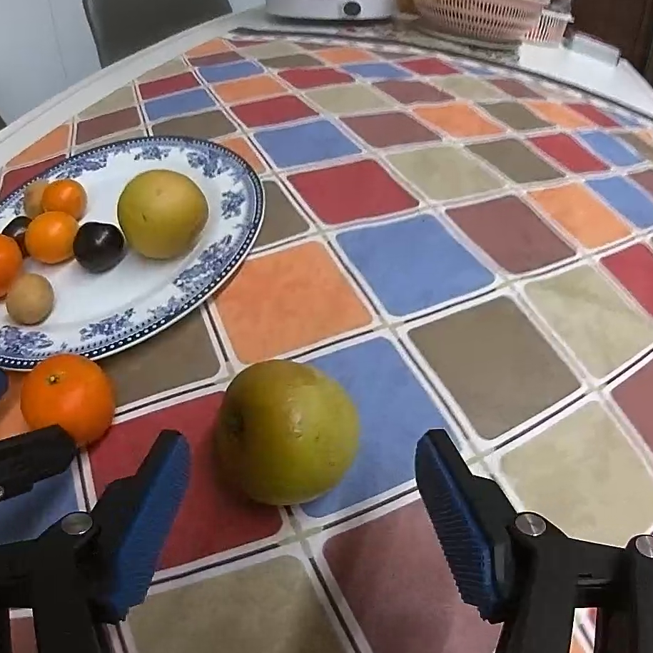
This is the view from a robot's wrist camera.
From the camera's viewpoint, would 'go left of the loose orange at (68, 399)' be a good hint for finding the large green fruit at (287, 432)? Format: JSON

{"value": "no"}

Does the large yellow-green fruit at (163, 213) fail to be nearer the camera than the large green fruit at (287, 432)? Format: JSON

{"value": "yes"}

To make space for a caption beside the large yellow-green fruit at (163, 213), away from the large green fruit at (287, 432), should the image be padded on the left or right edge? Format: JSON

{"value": "left"}

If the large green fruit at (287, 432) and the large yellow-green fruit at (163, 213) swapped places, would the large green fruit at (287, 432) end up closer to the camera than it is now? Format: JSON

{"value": "no"}

